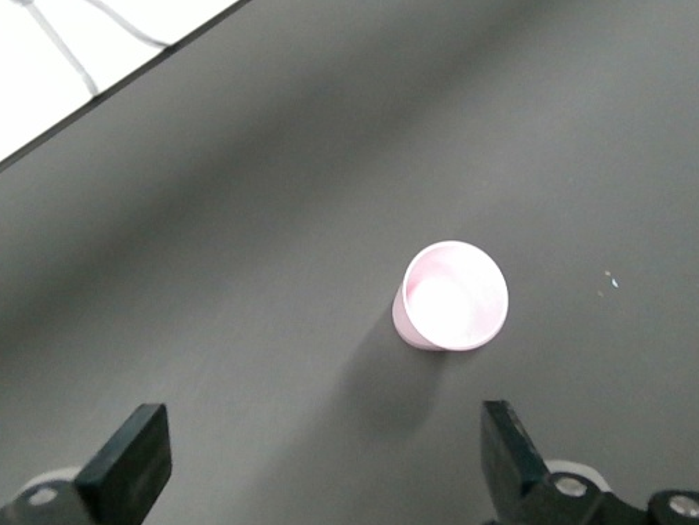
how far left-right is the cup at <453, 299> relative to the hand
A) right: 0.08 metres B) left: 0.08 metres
A
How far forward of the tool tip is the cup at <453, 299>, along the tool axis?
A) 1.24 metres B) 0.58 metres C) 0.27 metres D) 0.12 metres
C
